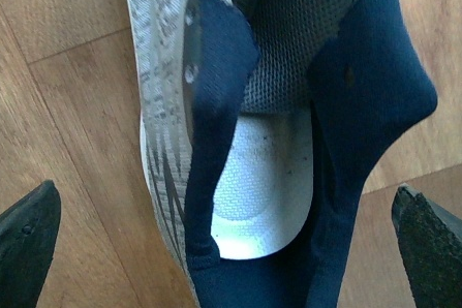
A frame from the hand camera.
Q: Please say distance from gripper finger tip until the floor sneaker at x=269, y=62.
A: 7 centimeters.
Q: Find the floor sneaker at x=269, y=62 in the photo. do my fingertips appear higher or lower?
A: Lower.
